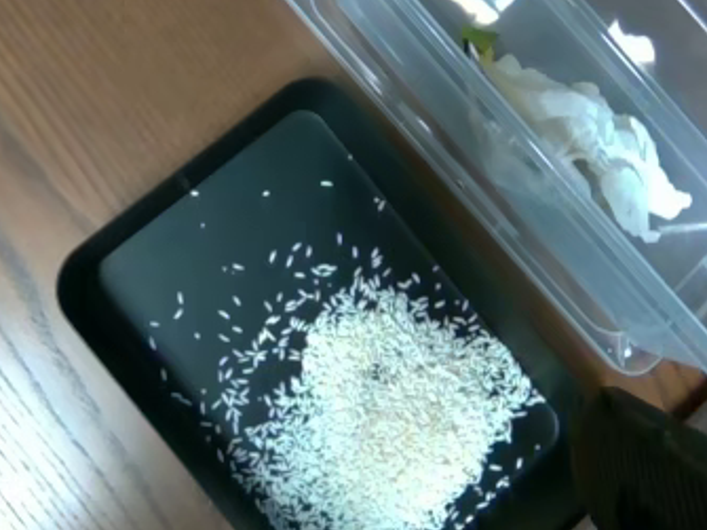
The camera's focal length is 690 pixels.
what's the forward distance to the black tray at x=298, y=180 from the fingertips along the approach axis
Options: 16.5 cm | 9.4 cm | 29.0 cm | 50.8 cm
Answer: 29.0 cm
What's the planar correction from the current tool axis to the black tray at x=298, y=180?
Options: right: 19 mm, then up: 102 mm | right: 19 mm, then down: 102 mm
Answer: right: 19 mm, then down: 102 mm
